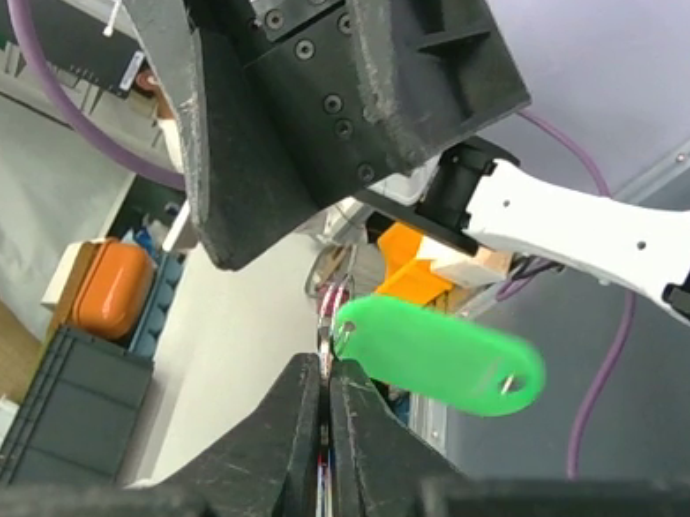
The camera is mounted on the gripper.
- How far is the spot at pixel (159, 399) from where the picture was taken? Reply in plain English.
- 2.33m.
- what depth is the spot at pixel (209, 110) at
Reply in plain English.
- 0.17m, roughly.
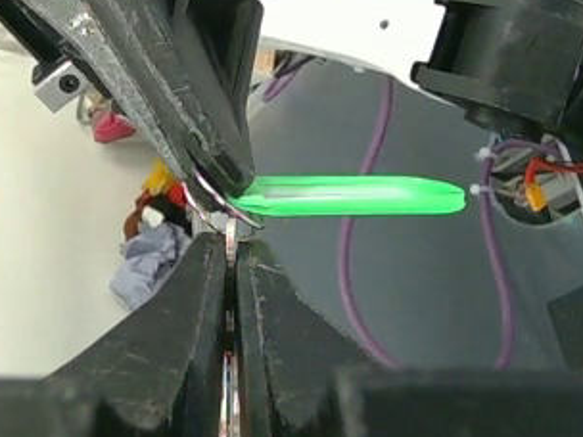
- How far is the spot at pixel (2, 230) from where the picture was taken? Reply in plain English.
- 2.40m.
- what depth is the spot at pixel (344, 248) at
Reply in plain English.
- 0.69m, roughly.
